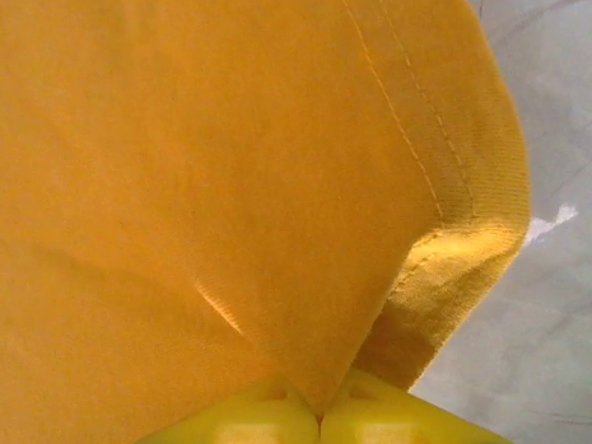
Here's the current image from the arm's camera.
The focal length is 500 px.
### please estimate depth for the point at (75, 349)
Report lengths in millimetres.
181 mm

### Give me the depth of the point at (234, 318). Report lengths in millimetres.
159 mm

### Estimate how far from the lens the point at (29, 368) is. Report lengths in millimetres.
188 mm

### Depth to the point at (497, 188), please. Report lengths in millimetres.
128 mm

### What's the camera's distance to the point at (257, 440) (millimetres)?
72 mm

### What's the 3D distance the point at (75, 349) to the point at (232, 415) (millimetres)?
130 mm

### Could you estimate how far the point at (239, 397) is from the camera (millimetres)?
79 mm

